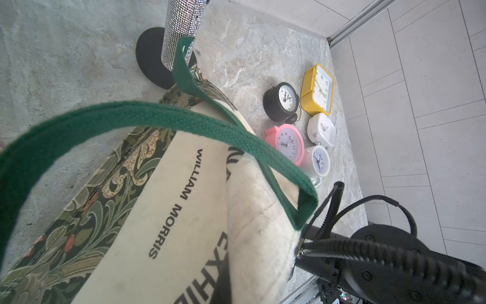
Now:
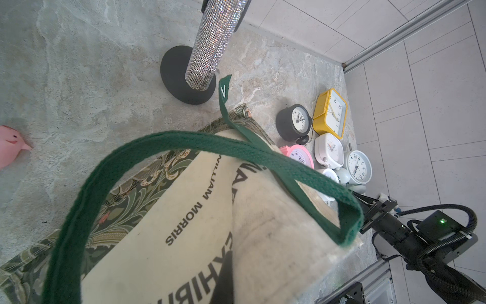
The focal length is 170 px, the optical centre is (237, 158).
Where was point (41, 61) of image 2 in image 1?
[0, 54]
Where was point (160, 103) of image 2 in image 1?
[139, 91]
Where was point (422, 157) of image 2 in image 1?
[409, 126]
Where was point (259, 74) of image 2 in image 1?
[243, 54]
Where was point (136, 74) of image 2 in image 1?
[110, 62]
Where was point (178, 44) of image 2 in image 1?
[153, 26]
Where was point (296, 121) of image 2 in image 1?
[283, 100]
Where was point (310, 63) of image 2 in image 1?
[295, 39]
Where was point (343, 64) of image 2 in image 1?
[329, 39]
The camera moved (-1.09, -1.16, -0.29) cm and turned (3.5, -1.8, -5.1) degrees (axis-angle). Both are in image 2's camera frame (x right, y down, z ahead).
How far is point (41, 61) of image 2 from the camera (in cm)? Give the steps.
In image 1: (0, 54)
Lens distortion: small, but non-square pixels can throw off triangulation
Depth by eye ≈ 24.4 cm
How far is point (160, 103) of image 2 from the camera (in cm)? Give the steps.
In image 1: (139, 91)
Lens distortion: small
Corrected for the turn = (139, 91) rotated by (-3.5, 1.8, 5.1) degrees = (154, 96)
Shift in y = 96 - 103 = -7 px, too small to triangulate
Depth by eye ≈ 31.6 cm
